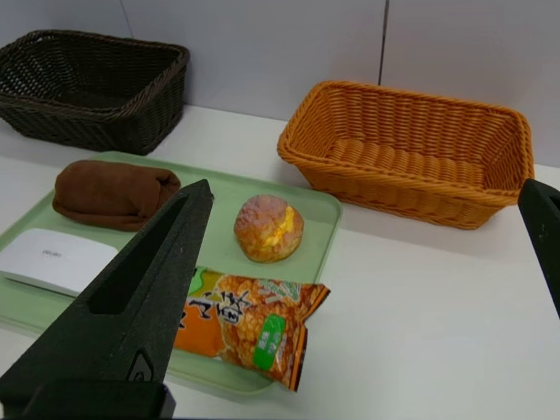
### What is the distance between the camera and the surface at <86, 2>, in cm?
65.2cm

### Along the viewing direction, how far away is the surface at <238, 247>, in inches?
18.9in

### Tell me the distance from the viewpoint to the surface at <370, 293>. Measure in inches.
16.7in

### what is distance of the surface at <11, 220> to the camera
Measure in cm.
54.6cm

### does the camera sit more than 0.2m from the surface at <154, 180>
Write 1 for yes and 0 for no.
1

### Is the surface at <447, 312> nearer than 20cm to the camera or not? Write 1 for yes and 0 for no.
0

